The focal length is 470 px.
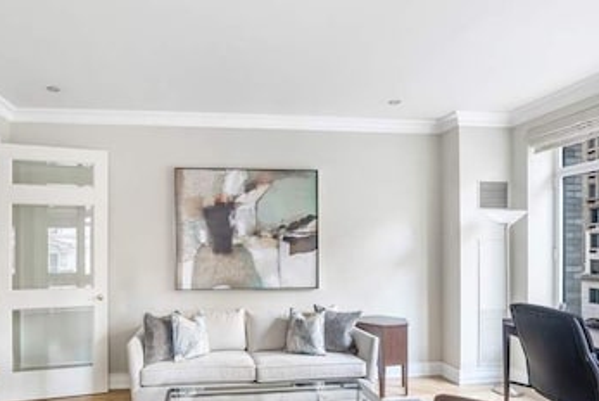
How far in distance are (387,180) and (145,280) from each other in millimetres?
2650

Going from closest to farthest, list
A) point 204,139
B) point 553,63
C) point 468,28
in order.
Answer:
1. point 468,28
2. point 553,63
3. point 204,139

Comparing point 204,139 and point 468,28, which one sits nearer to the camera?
point 468,28

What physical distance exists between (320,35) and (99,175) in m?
2.35

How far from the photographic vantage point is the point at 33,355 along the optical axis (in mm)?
3754

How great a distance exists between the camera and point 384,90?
4.16 meters

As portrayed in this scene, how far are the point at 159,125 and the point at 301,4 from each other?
2.28 meters

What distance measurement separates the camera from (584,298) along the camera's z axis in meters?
4.44

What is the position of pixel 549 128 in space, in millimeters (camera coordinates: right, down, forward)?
(2164, -591, 4563)

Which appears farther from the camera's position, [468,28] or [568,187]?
[568,187]

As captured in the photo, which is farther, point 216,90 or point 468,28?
point 216,90

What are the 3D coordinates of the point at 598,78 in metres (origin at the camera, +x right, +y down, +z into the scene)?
(2.25, -0.89, 4.06)

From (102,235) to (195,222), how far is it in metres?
0.88

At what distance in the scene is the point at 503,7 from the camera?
113 inches

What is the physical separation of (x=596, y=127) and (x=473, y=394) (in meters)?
2.45

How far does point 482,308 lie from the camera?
15.6 feet

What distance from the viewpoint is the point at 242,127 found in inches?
185

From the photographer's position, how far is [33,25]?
271 centimetres

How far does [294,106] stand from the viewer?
4472mm

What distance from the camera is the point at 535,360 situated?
10.5 feet

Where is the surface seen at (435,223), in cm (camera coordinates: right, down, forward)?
(138, 28, 509)

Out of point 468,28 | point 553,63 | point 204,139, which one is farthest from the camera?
point 204,139

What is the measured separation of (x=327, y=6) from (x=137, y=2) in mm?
1023
